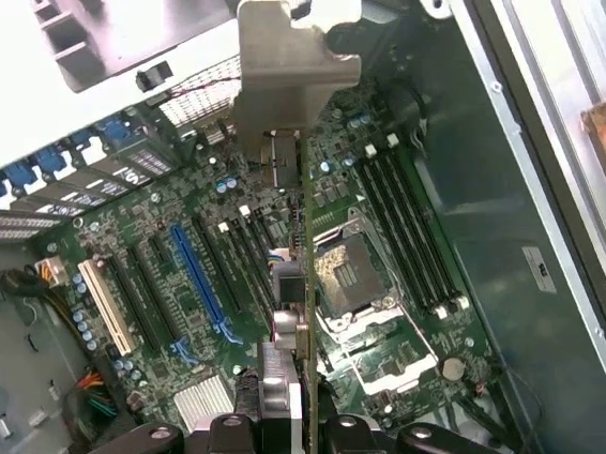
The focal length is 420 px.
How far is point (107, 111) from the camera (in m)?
0.209
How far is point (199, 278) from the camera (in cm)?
35.4
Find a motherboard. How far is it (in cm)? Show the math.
Location: (171, 293)
Opposite edges: (108, 358), (435, 215)
Size in pixels = √((435 - 108)² + (358 - 215)²) = 357 px
Actual size ≈ 30.8 cm
Depth = focal length × actual size / size in pixels = 420 × 30.8 / 357 = 36.2 cm
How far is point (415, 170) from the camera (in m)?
0.358
